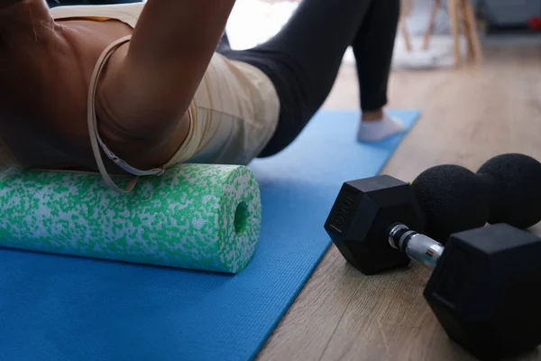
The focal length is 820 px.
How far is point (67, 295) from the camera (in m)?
2.159
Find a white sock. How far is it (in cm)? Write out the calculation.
Position in the image: (380, 129)
Edge pixels: (357, 134), (403, 123)
Apparent span = √((403 - 357)² + (134 - 123)²) = 47 px
Actual span ≈ 18.0 cm
Depth = focal length · actual span / apparent span = 820 · 18.0 / 47 = 314.0 cm
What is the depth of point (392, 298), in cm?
200.9
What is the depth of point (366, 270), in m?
2.100
